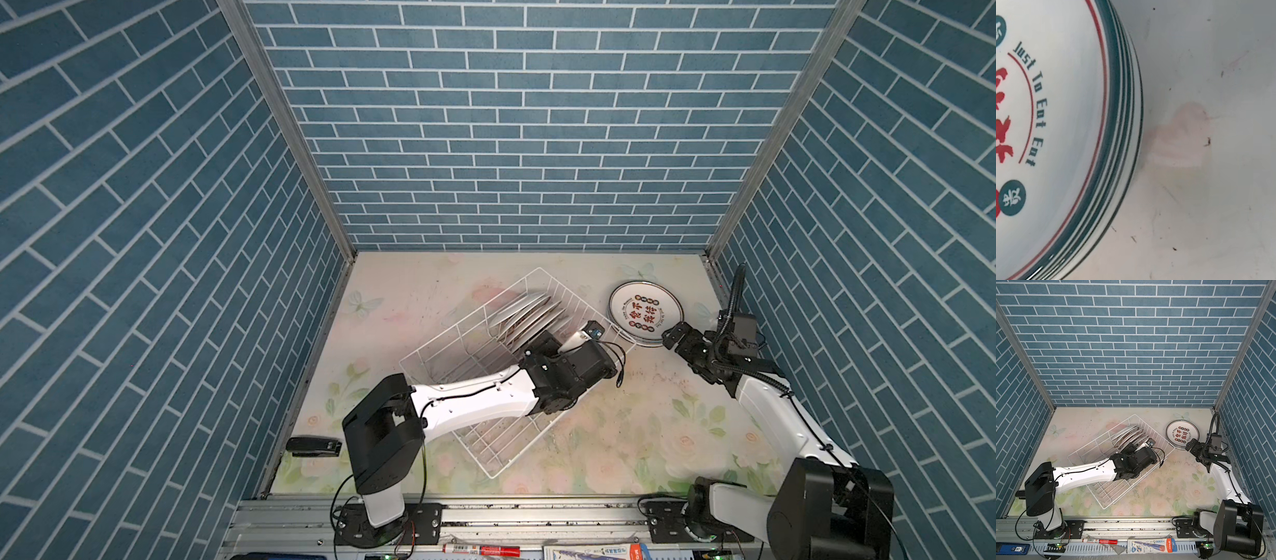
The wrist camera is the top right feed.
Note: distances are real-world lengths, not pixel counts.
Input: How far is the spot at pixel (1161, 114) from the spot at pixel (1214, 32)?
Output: About 4.7cm.
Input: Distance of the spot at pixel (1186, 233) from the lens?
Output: Somewhere near 19.5cm.
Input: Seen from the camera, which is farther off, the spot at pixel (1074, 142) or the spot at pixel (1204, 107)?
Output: The more distant is the spot at pixel (1204, 107).
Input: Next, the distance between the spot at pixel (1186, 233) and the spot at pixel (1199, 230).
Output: About 0.7cm, straight-line.
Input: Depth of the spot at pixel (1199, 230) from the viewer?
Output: Close to 19.4cm.
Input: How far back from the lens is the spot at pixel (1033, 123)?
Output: 19.4cm or so.
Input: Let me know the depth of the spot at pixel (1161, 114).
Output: 21.7cm or so.
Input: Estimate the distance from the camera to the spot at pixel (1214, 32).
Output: The camera is 22.1cm from the spot at pixel (1214, 32).
